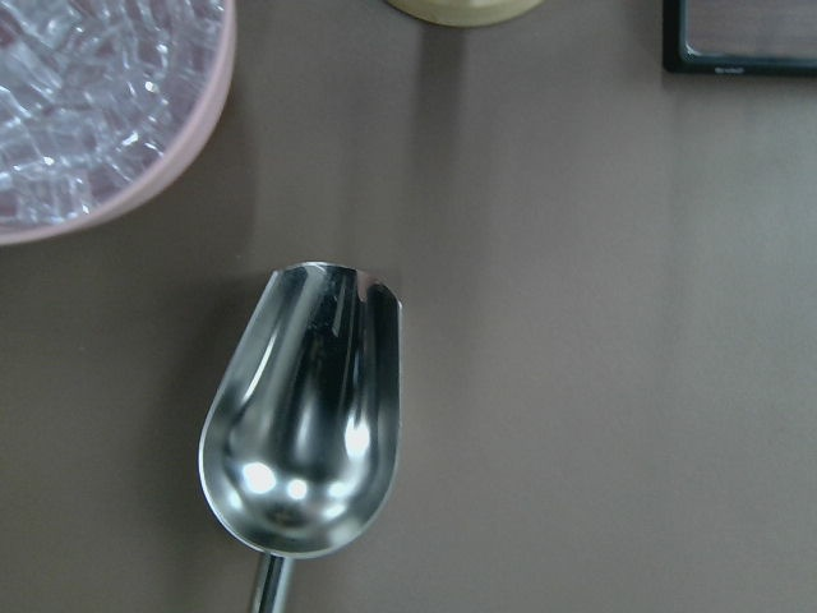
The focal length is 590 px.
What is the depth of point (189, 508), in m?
0.332
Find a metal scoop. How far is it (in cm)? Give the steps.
Location: (301, 431)
Edge pixels: (259, 551), (369, 274)
Size in pixels = sqrt((369 - 259)^2 + (551 - 274)^2) = 298 px
Actual size ≈ 15.1 cm
Distance = focal length * actual size / size in pixels = 590 * 15.1 / 298 = 29.9 cm
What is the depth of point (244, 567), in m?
0.334
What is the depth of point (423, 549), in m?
0.341
